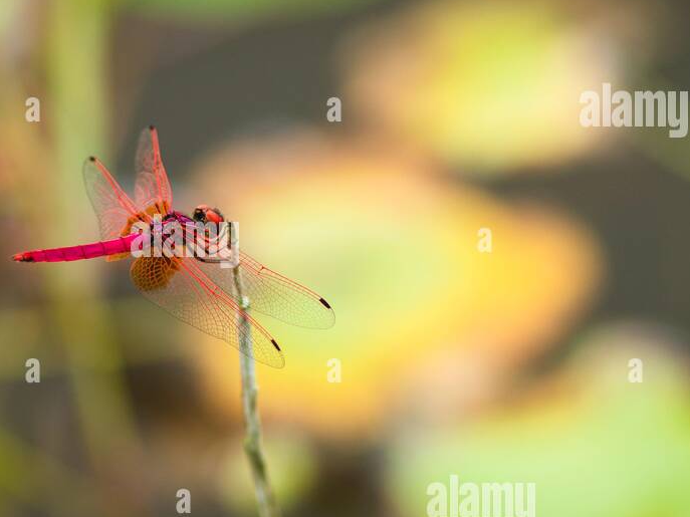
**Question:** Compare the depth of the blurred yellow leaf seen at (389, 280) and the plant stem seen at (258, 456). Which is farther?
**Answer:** the blurred yellow leaf

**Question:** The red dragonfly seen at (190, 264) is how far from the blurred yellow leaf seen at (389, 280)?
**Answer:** 19.2 cm

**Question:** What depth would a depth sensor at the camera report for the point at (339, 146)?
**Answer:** 42.8 cm

